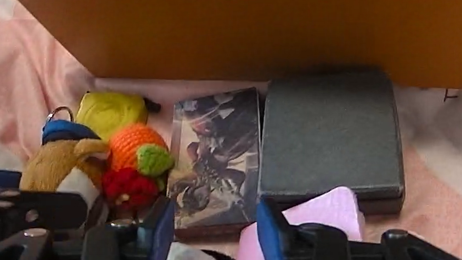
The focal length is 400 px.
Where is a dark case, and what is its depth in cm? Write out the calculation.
Pixel: (329, 128)
Edge pixels: (262, 141), (400, 141)
Size in the image = 400 - 262 = 138 px
Physical size ~ 7.2 cm
Distance = focal length * physical size / size in the image = 400 * 7.2 / 138 = 20.9 cm
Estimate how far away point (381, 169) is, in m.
0.177
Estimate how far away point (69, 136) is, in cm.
23.0
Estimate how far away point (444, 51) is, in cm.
18.0
